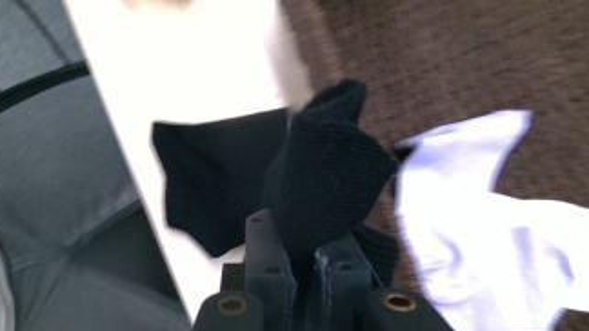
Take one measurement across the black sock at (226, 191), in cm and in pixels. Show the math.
True span ≈ 11.0 cm
Endpoints: (219, 123), (232, 246)
Apparent span = sqrt((232 - 219)^2 + (246 - 123)^2) = 124 px
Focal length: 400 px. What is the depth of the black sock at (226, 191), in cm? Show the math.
Depth = focal length * true span / apparent span = 400 * 11.0 / 124 = 35.5 cm
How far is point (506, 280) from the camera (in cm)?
30.9
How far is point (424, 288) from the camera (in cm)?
29.1
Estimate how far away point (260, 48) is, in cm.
35.1
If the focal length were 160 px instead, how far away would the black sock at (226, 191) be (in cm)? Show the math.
Depth = focal length * true span / apparent span = 160 * 11.0 / 124 = 14.2 cm
